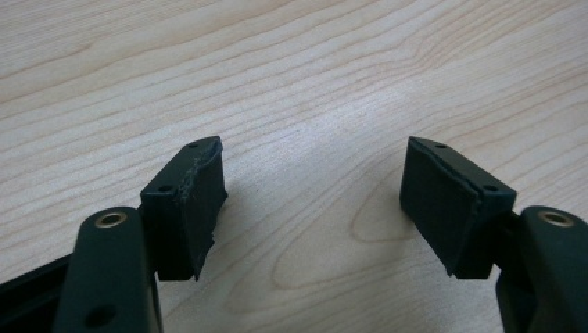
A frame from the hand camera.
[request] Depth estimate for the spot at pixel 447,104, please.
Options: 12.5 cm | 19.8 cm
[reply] 12.5 cm
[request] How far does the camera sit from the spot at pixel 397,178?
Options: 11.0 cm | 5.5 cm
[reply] 11.0 cm
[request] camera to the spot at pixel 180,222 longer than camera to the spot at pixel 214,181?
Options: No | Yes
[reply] No
